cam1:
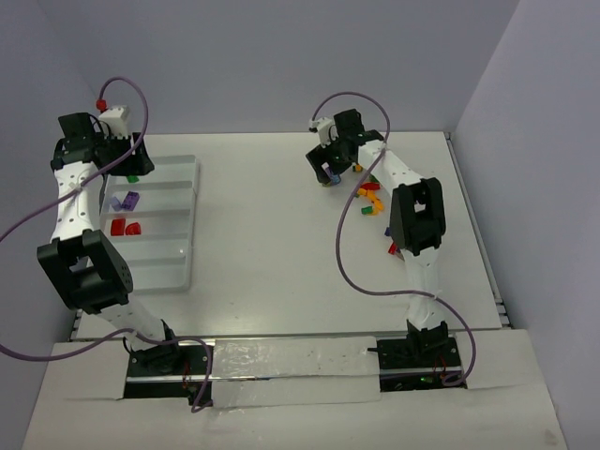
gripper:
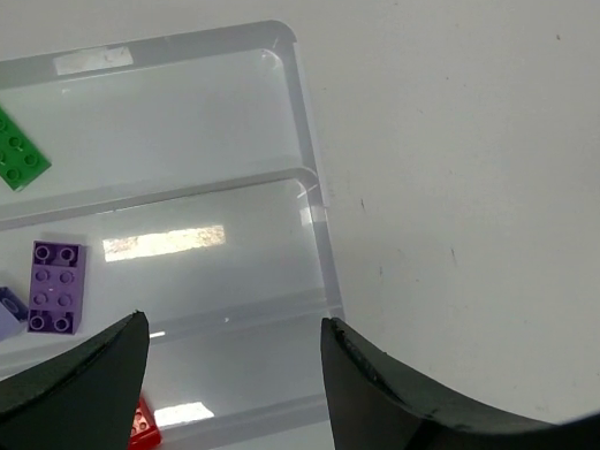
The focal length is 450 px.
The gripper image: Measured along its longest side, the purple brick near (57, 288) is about 63 mm.
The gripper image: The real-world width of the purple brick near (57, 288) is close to 35 mm.
